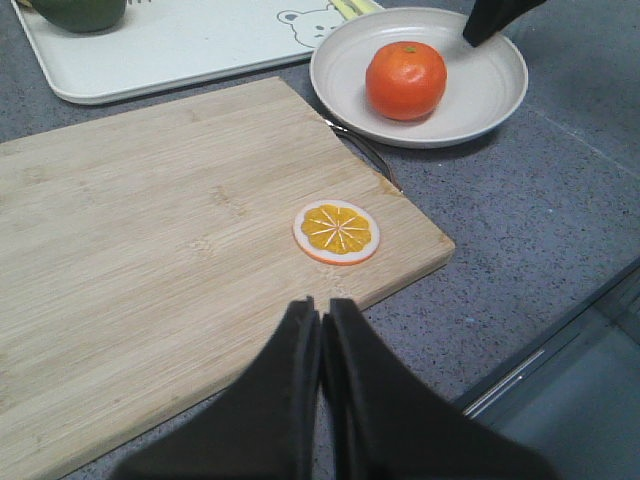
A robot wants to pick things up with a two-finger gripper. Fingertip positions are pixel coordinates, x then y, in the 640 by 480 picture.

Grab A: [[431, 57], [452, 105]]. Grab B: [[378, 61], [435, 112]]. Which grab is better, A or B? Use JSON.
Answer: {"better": "B", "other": "slips"}

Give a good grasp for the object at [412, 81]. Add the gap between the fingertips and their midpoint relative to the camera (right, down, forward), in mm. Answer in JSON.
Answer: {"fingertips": [[354, 75], [452, 98]], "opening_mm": 90, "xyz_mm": [74, -118, 443]}

